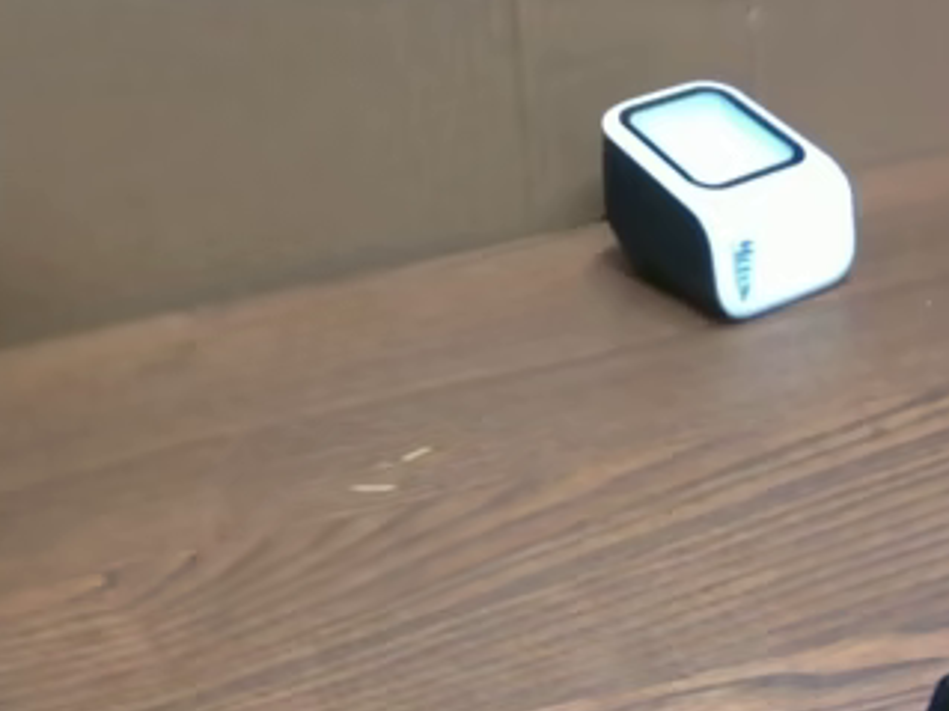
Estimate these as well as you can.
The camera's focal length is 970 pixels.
**Question:** Can you tell me if the scanner is too wide for a gripper that opens to 30 centimeters?
**Answer:** nope

**Question:** right or left: to end up in the horizontal centre of the frame, which way does the scanner move?
**Answer:** left

